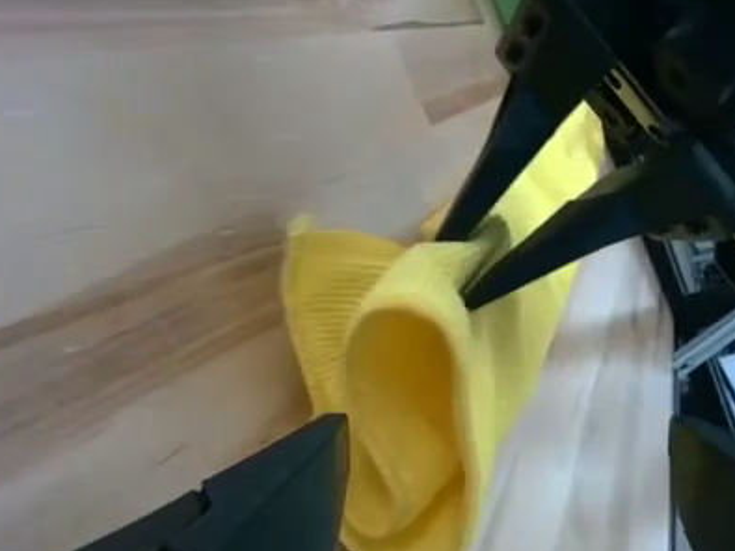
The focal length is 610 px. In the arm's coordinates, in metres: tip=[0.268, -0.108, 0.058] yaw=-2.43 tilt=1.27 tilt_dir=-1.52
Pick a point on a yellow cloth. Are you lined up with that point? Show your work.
Yellow cloth: at (423, 367)
Spot straight below the gripper: (268, 480)
Offset right in the image ≈ 0.010 m
Offset up in the image ≈ 0.025 m
Image right, in the arm's axes = (cos(yaw), sin(yaw)) = (cos(-2.43), sin(-2.43)) = (-0.757, -0.653)
Image up, in the arm's axes = (-sin(yaw), cos(yaw)) = (0.653, -0.757)
Move = offset right × image right + offset up × image up = 0.010 × (-0.757, -0.653) + 0.025 × (0.653, -0.757) = (0.009, -0.025) m
New position = tip + move = (0.268, -0.108) + (0.009, -0.025) = (0.277, -0.133) m
Distance to move = √(0.009² + (-0.025)²) = 0.027 m
Lined up (within 0.02 m)? 0.027 ≥ 0.02, so no
